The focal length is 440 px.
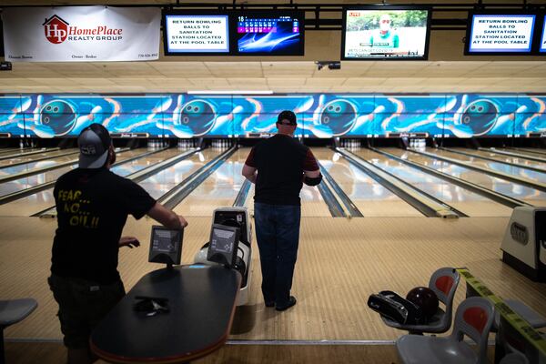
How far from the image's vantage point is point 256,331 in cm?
262

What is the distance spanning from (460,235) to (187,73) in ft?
20.8

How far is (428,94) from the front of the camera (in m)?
14.1

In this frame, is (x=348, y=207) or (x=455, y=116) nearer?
(x=348, y=207)

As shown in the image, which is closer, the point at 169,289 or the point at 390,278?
the point at 169,289

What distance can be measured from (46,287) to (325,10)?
3961 millimetres

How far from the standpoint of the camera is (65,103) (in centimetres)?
1423

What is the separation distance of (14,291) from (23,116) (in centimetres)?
1307

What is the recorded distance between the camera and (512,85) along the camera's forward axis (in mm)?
11719

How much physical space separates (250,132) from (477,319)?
42.7 ft

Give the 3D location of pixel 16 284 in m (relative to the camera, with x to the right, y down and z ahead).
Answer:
(-1.93, 0.77, 3.29)

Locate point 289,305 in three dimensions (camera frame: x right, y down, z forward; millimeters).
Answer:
(114, 832, 2947)

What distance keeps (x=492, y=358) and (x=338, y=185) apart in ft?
17.8

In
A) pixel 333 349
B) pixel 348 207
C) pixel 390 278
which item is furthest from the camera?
pixel 348 207

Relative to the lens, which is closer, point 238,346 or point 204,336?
point 204,336

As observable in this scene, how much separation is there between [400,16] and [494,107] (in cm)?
1143

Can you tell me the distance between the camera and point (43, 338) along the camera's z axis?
98.4 inches

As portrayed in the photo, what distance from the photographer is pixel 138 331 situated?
1.47 m

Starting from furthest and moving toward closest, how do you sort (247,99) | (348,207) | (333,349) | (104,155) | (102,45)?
(247,99), (348,207), (102,45), (333,349), (104,155)

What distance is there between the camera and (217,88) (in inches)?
506

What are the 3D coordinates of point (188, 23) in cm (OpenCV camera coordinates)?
(-88, -166, 455)

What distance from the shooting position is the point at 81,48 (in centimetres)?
459

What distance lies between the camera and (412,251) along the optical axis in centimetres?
410
